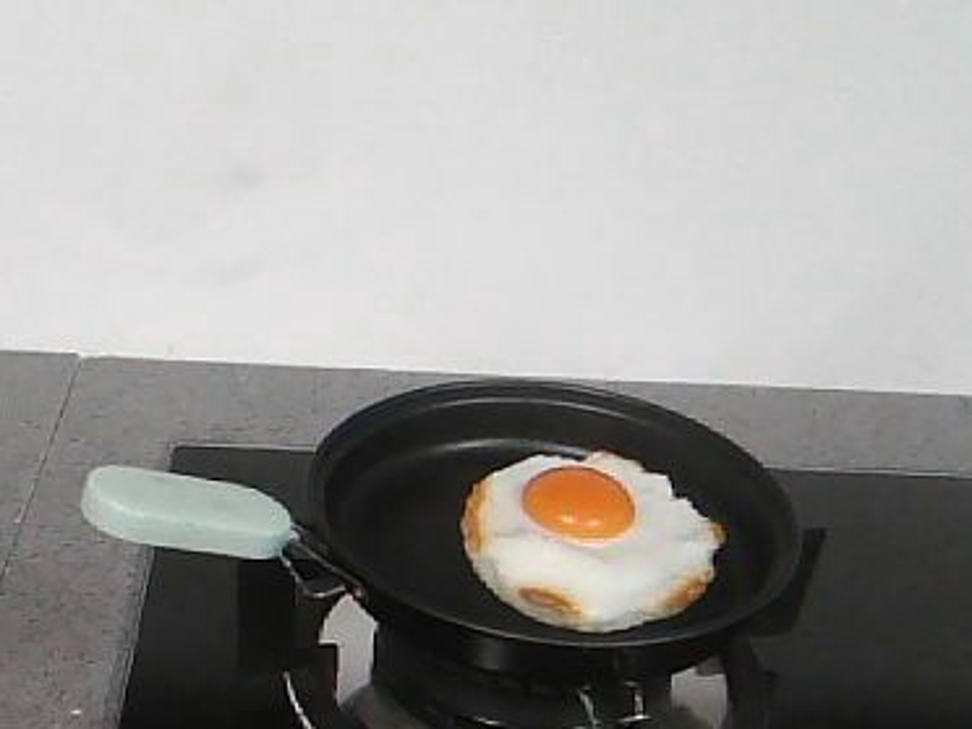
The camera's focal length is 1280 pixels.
Prompt: To switch this shot from landscape to portrait, suppose you rotate it a quarter turn to the left, counterclockwise. Would the egg at (583, 542) then sit above or below the pale green handle at (150, 508)?
Response: Above.

Prompt: If a tool must reach the pale green handle at (150, 508) from the side facing the egg at (583, 542), is that left or right, from the camera's view?
Response: Right.

